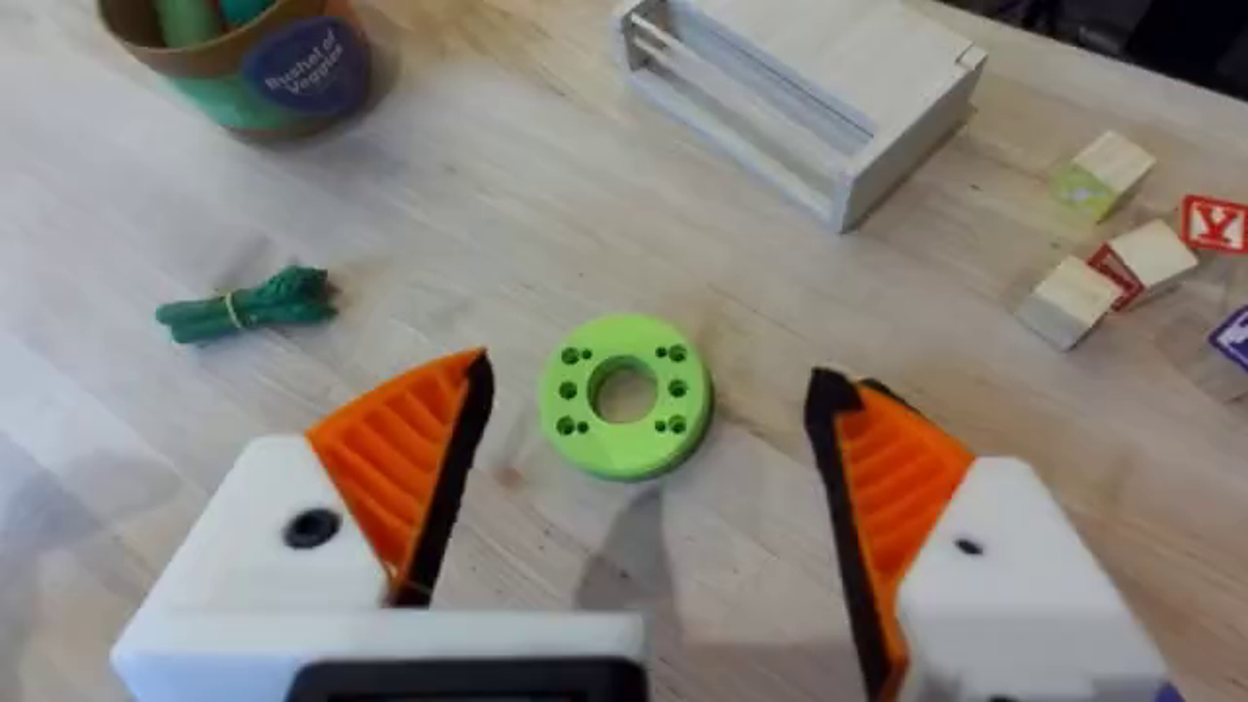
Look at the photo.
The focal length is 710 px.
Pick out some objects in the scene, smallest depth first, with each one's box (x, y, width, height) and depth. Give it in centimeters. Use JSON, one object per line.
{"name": "wooden letter block", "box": [1016, 257, 105, 94], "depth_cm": 34.3}
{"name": "wooden letter block", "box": [1088, 220, 111, 90], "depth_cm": 34.5}
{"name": "green round disc", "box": [538, 314, 174, 166], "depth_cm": 36.3}
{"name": "wooden letter block", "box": [1051, 131, 105, 91], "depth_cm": 37.1}
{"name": "white wooden box", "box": [614, 0, 373, 232], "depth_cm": 38.3}
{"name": "green twine bundle", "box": [156, 265, 179, 78], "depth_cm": 41.5}
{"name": "green and brown basket", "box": [99, 0, 271, 140], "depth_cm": 43.5}

